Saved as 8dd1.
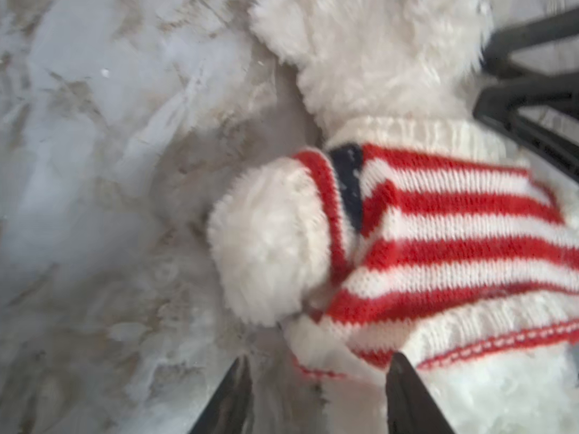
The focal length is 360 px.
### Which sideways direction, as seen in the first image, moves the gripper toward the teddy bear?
right

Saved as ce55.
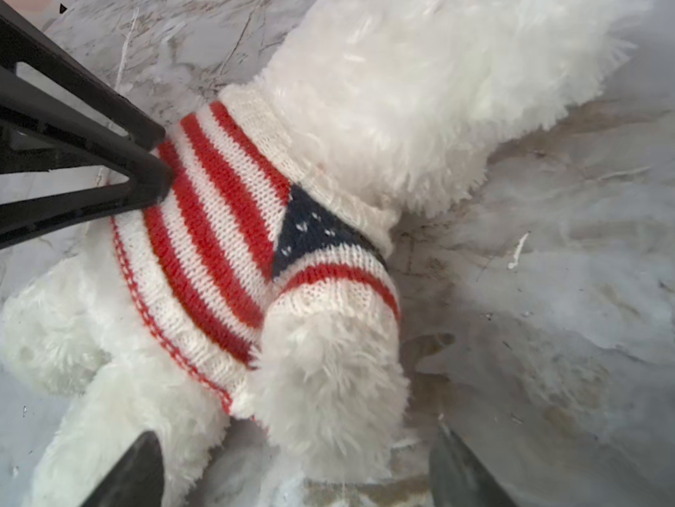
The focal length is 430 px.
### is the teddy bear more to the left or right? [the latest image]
left

